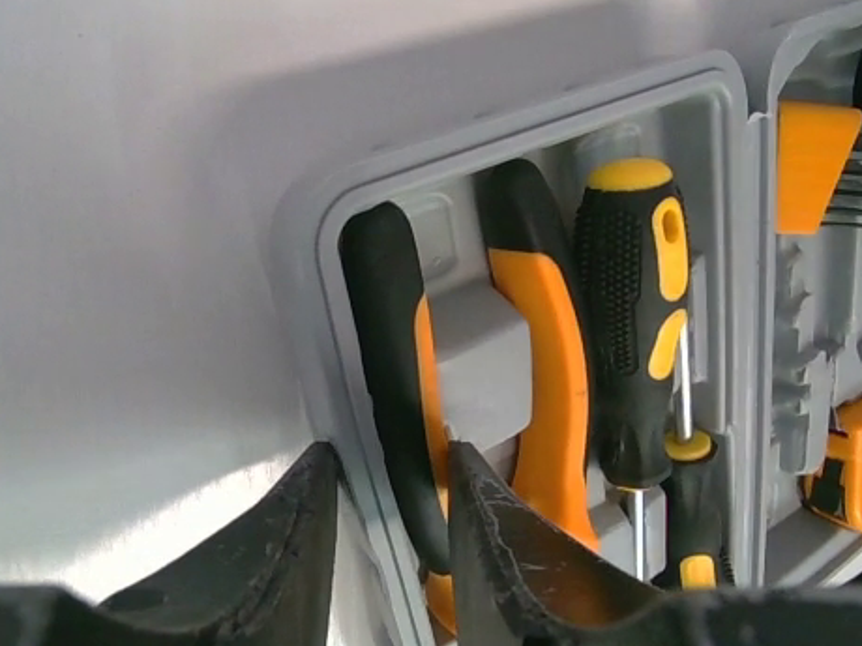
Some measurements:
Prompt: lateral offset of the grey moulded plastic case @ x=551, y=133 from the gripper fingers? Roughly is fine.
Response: 0.03 metres right

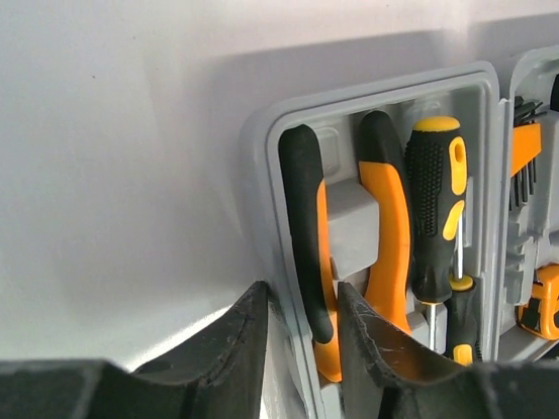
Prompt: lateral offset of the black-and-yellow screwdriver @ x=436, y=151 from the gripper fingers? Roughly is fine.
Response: 0.05 metres right

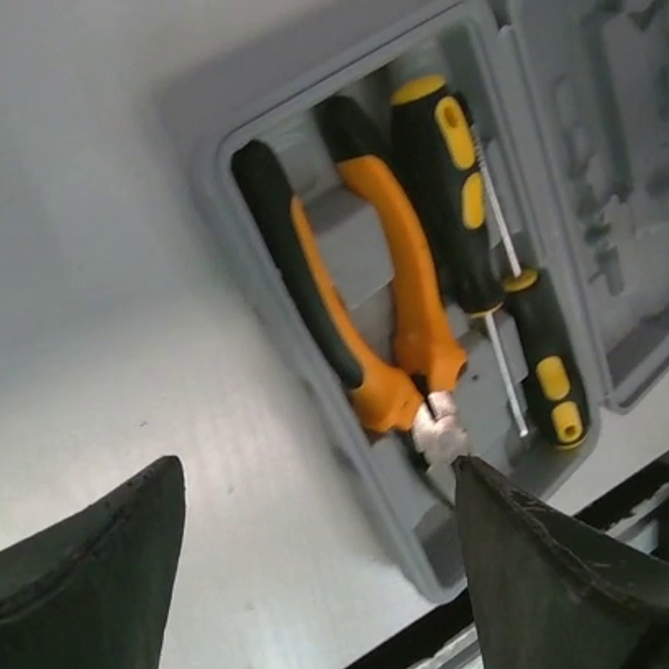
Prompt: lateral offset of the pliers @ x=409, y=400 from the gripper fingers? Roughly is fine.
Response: 0.03 metres right

